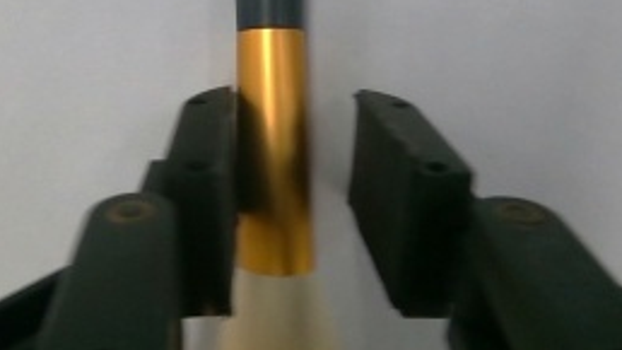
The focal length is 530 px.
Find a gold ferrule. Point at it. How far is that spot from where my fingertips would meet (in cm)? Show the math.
Where the fingertips would meet: at (288, 161), depth ≈ 10.8 cm
Gold ferrule: at (273, 230), depth ≈ 9.1 cm
Ahead = object depth − fingertip depth = 9.1 − 10.8 = -1.7 cm
Right of the fingertips ≈ -0.3 cm
Down from the fingertips ≈ 1.3 cm
Distance = √(ahead² + right² + down²) = √((-1.7)² + (-0.3)² + 1.3²) = 2.2 cm
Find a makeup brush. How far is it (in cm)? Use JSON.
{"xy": [278, 339], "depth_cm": 9.1}
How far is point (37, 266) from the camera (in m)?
0.115
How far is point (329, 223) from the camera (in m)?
0.112
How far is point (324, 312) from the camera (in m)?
0.115
